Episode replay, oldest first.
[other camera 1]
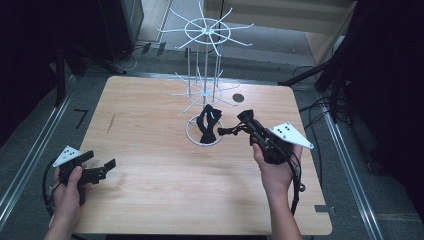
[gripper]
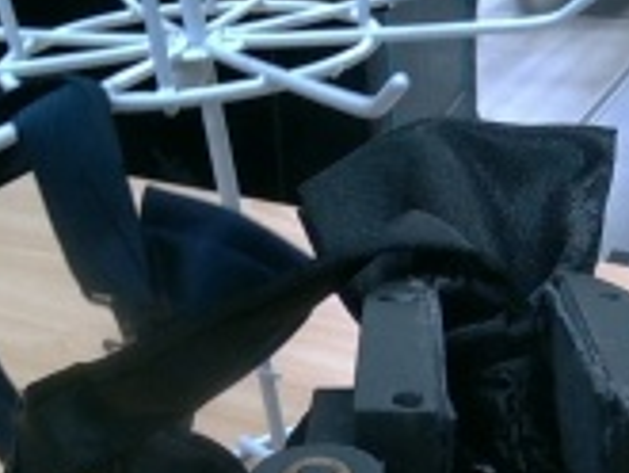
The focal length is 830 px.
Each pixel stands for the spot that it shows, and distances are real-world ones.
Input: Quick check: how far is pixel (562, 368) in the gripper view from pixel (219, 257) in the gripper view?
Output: 12.1cm
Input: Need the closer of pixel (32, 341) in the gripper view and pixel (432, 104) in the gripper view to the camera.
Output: Pixel (32, 341) in the gripper view
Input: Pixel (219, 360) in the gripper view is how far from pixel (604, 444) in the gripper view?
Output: 6.4cm
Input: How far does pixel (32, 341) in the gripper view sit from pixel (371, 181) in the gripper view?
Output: 40.2cm
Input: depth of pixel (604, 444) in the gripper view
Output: 7.1cm
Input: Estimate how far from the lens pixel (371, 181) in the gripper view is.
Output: 12.7cm
